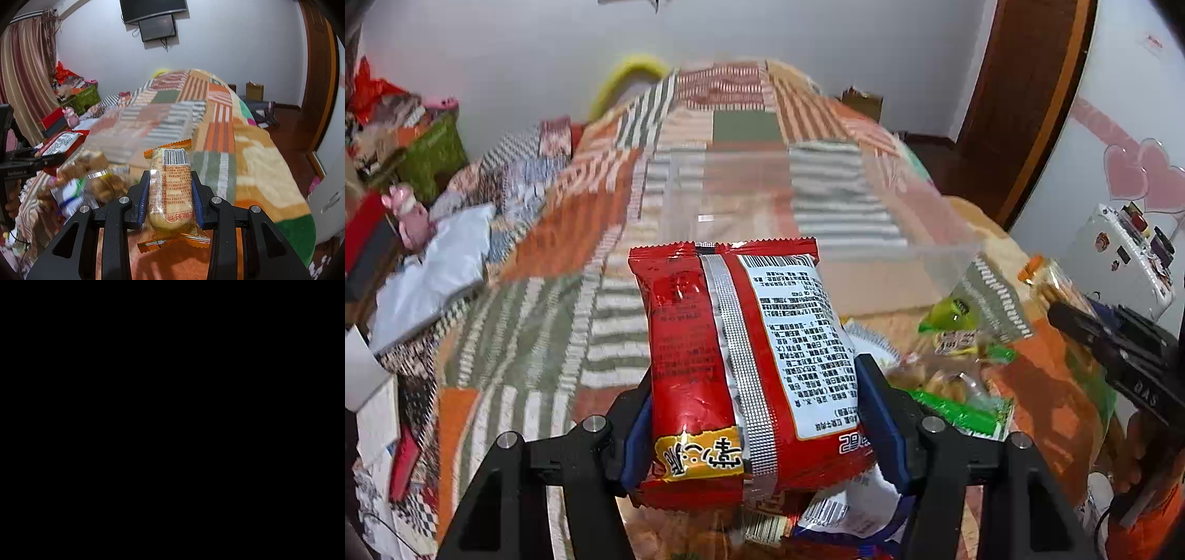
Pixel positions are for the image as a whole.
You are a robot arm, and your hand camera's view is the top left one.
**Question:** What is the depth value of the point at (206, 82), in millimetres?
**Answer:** 634 millimetres.

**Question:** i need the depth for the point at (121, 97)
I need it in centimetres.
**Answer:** 107.3 centimetres.

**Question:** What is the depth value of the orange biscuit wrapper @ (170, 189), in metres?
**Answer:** 0.094 metres.

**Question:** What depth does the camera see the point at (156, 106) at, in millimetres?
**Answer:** 503 millimetres.

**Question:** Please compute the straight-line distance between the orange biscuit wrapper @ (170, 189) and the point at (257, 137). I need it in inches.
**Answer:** 12.0 inches.

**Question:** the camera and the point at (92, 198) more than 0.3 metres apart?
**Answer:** No.

